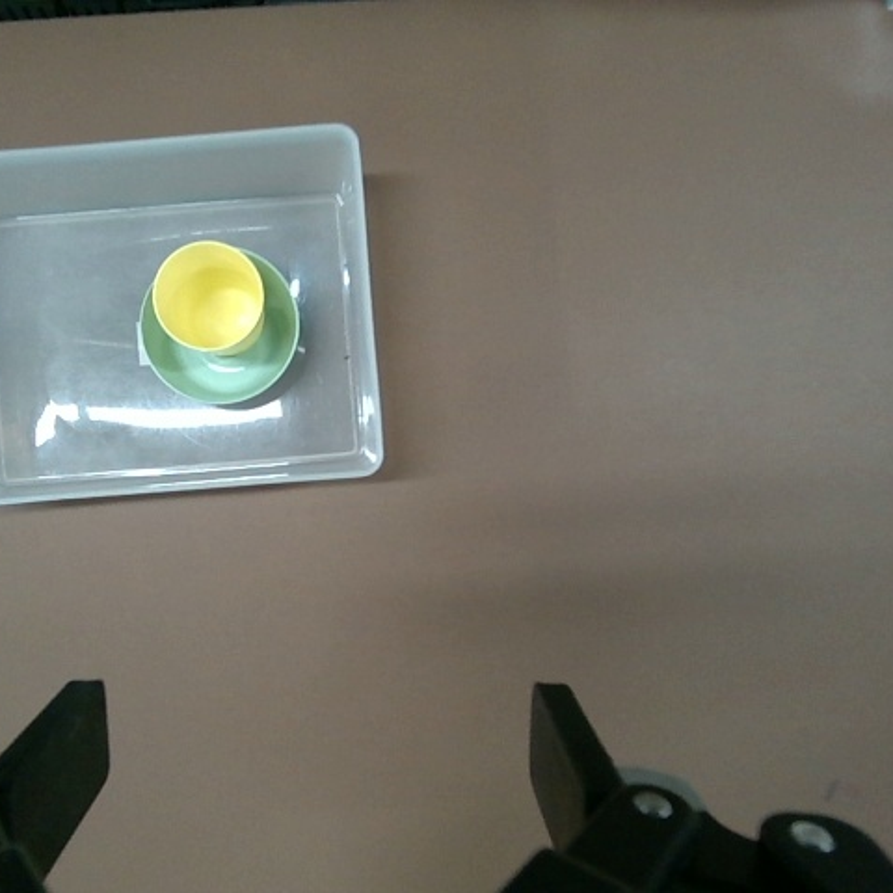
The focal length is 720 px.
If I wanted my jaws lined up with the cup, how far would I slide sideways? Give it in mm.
Left by 98 mm.
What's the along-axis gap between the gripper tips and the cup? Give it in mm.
343 mm.
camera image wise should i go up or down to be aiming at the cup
Up.
